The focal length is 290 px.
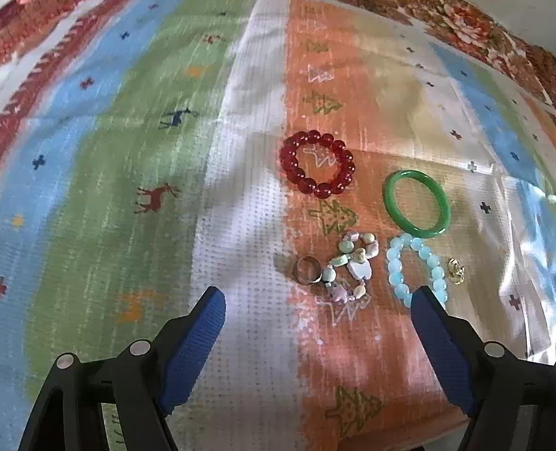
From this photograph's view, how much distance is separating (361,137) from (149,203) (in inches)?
8.28

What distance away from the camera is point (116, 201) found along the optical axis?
197mm

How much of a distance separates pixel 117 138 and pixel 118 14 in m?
0.306

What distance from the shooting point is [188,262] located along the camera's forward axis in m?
0.187

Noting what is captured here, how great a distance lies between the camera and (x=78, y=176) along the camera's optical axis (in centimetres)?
19.9

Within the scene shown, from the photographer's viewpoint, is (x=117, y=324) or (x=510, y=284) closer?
(x=117, y=324)

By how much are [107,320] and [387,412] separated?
7.75 inches

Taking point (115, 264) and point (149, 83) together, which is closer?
point (115, 264)

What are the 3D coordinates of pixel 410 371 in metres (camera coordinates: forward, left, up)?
(0.178, -0.094, -0.109)

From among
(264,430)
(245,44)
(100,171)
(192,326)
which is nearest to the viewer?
(192,326)

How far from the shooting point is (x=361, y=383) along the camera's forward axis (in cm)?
17.2

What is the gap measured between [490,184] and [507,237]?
0.244ft

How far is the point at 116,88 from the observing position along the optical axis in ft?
0.821

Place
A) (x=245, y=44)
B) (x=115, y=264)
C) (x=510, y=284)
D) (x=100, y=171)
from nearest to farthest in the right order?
(x=115, y=264) → (x=100, y=171) → (x=510, y=284) → (x=245, y=44)

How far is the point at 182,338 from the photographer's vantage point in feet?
0.277

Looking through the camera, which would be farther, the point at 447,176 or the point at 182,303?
the point at 447,176

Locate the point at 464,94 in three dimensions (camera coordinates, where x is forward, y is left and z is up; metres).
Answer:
(0.391, -0.317, 0.230)

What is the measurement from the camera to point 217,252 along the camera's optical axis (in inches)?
7.66

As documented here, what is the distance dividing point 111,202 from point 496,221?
1.258ft

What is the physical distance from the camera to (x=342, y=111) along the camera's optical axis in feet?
0.963

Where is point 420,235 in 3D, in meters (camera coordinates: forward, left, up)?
(0.236, -0.126, -0.009)

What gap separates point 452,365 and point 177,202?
0.196m

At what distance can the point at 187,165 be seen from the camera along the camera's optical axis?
0.223 meters
